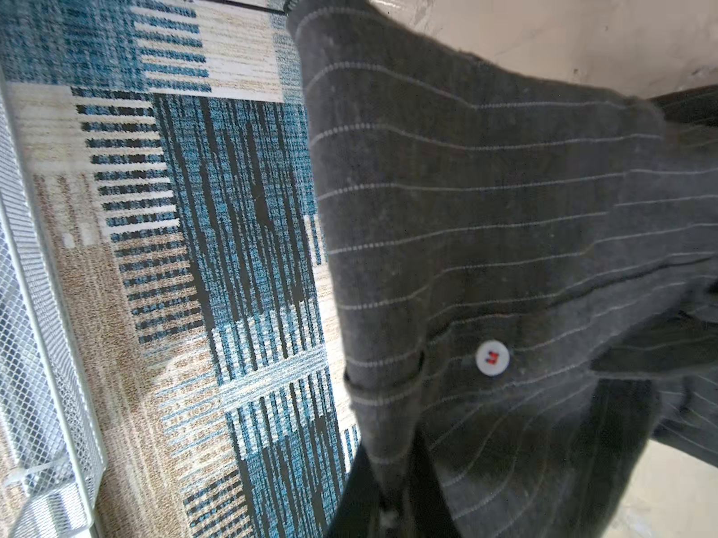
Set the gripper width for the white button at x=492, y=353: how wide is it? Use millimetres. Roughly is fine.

approximately 11 mm

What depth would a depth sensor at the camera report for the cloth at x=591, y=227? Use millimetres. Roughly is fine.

approximately 104 mm

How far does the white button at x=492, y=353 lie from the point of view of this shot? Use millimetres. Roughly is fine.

approximately 101 mm

